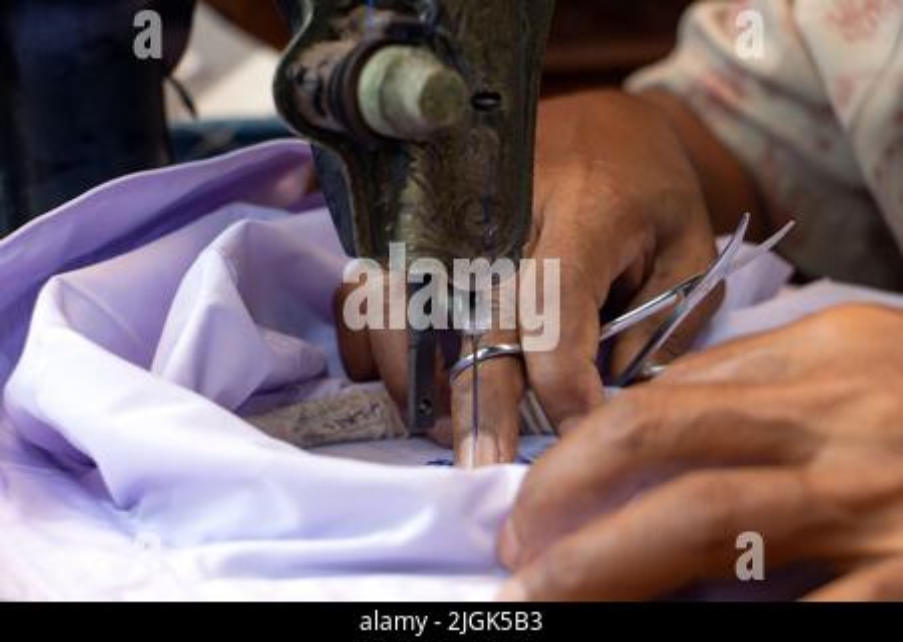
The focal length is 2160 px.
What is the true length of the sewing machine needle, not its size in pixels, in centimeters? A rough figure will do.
4 cm

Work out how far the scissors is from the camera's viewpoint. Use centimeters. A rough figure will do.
63 cm

